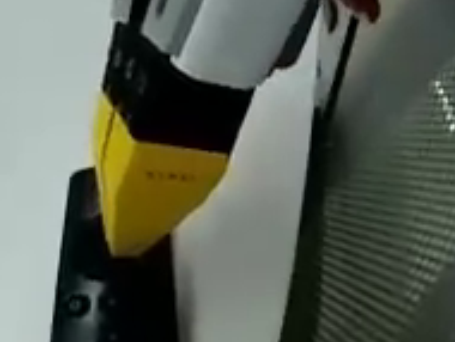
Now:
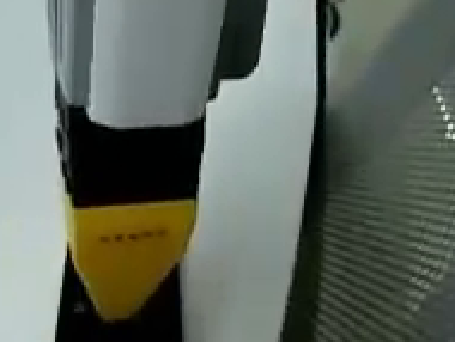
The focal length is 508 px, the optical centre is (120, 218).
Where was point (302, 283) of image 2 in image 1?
[303, 277]
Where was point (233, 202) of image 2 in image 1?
[232, 197]
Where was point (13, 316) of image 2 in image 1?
[12, 314]
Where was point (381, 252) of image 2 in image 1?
[382, 245]
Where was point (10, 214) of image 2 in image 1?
[9, 212]
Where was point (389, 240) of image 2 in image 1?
[389, 233]
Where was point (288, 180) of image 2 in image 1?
[287, 175]
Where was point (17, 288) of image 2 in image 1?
[16, 286]
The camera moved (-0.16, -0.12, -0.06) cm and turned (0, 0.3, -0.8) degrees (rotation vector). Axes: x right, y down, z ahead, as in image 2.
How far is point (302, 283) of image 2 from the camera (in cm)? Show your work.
Match in image 1: (303, 277)
Lens distortion: too large to triangulate
Depth by eye ≈ 18.1 cm
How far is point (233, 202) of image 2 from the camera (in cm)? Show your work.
Match in image 1: (232, 197)
Lens distortion: small
Without the rotation = (232, 197) rotated by (0, -0.3, 0.8) degrees = (229, 199)
Shift in x = 229 − 233 = -4 px, too small to triangulate
Depth by eye ≈ 20.1 cm
